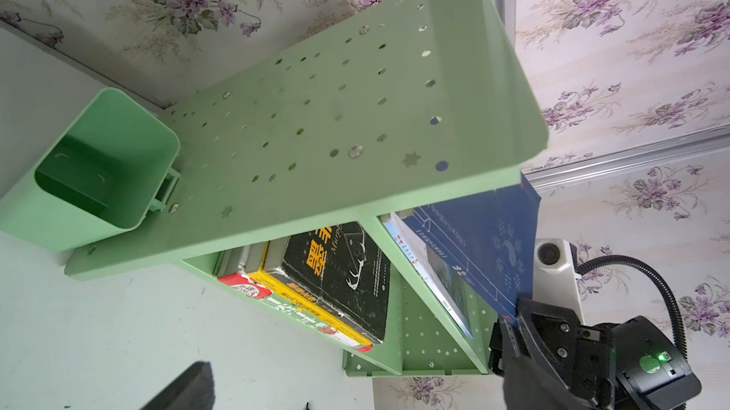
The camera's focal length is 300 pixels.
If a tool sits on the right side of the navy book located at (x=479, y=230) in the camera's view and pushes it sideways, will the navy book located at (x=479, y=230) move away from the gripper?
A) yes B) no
B
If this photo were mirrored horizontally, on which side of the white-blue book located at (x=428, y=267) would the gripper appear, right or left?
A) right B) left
A
